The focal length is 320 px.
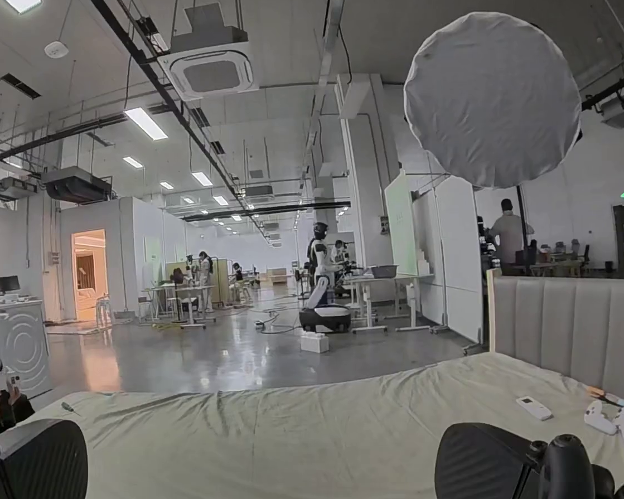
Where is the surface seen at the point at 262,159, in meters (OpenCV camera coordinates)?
(-1.258, -2.393, 8.095)

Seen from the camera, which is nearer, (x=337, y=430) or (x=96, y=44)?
(x=337, y=430)

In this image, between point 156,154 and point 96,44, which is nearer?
point 96,44

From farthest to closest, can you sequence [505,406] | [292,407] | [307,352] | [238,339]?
[238,339] > [307,352] > [292,407] > [505,406]

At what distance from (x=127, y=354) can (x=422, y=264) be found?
13.406ft

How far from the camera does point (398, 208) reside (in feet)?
15.193

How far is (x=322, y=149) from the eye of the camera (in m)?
7.705

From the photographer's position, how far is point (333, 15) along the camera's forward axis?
3599 mm

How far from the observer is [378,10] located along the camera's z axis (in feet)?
14.458

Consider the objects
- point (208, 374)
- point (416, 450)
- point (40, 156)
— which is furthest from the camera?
point (40, 156)

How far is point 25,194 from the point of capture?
5.312 metres

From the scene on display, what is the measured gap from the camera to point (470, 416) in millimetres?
781

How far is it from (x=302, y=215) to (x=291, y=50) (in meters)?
3.805

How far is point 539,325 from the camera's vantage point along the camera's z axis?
1019mm

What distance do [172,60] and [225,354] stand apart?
3421 mm

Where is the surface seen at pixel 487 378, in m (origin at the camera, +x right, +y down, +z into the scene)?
(0.677, 0.466, 1.027)

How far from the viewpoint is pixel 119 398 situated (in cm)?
100.9

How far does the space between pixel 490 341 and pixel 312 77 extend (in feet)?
21.469

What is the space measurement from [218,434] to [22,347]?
2239 millimetres

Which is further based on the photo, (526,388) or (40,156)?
(40,156)

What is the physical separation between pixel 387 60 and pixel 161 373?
6.801m

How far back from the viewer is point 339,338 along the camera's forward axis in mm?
3943

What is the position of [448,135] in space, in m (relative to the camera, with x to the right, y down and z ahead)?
(0.654, -0.538, 1.376)
